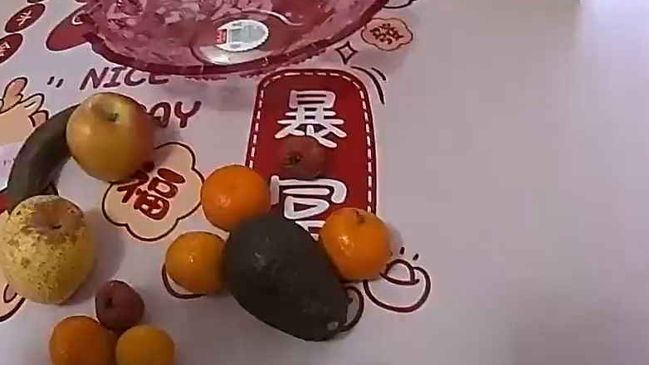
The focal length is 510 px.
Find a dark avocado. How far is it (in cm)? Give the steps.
Position in the image: (281, 275)
Edges: (242, 225), (327, 339)
Span in the image = √((327 − 242)² + (339 − 225)²) = 142 px
Physical span ≈ 8.0 cm
Depth = focal length × physical span / span in the image = 510 × 8.0 / 142 = 28.7 cm
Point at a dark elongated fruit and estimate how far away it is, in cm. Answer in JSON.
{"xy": [41, 156], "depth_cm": 36.2}
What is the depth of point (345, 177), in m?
0.362
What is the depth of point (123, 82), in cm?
43.7
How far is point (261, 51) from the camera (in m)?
0.442
